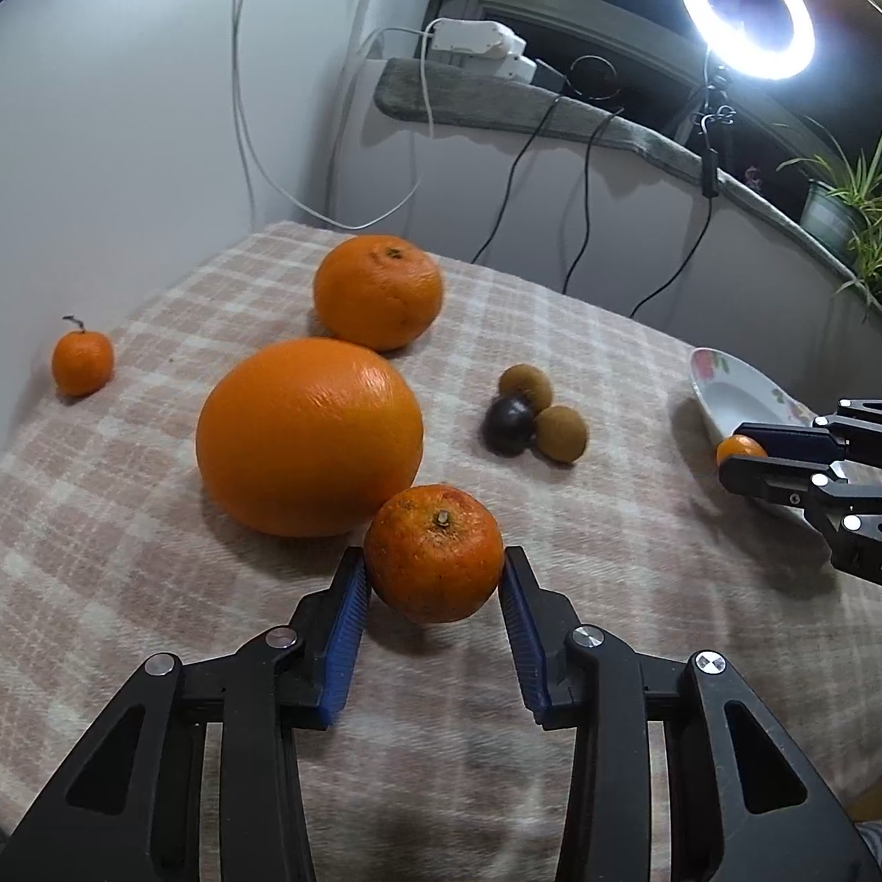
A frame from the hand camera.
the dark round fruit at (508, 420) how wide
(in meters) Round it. ~0.02 meters
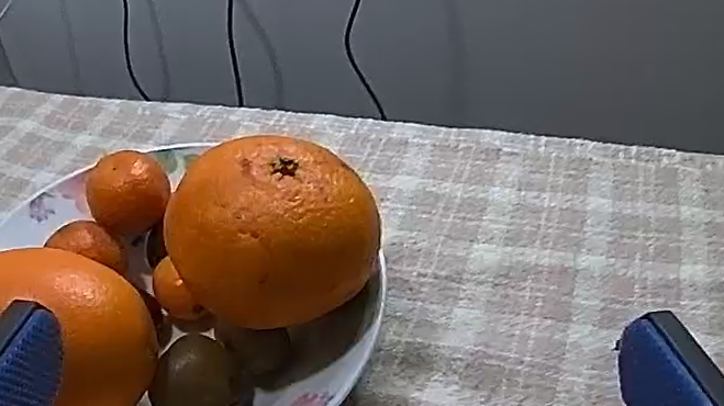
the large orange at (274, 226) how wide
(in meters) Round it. ~0.07 meters
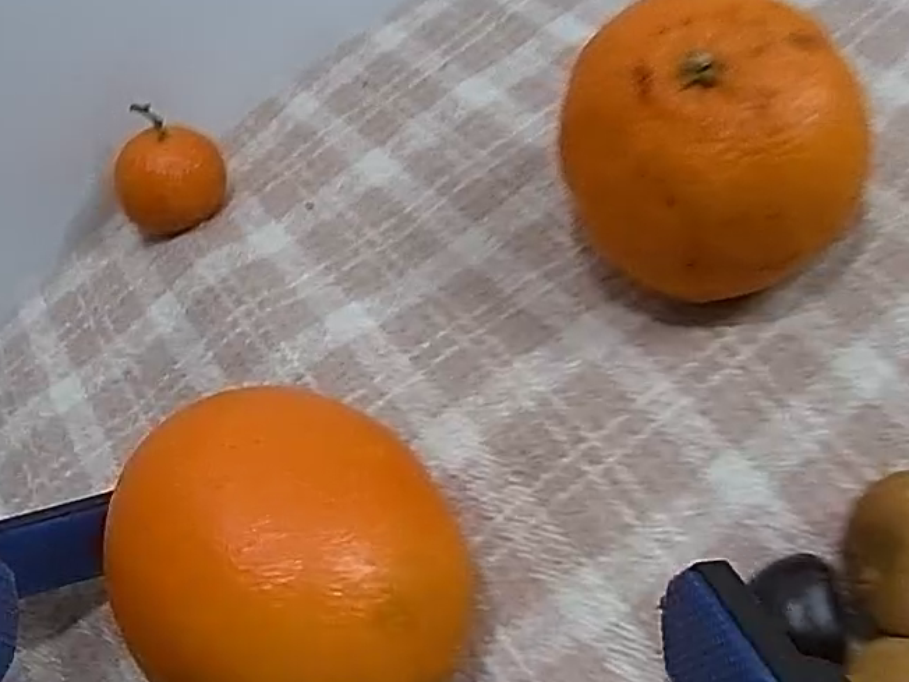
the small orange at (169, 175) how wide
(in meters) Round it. ~0.04 meters
